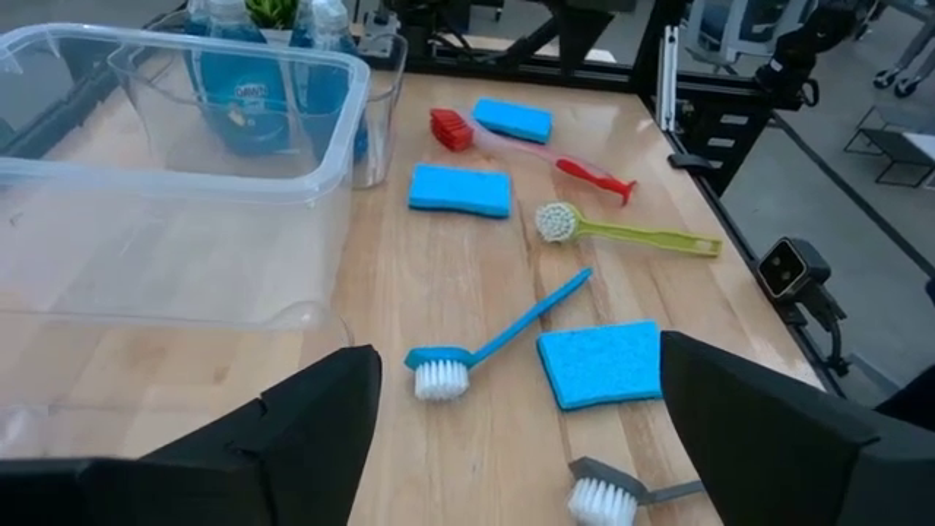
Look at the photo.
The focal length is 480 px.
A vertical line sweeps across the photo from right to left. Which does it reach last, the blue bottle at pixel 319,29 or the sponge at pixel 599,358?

The blue bottle

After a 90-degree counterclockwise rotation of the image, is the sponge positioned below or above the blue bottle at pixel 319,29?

Above

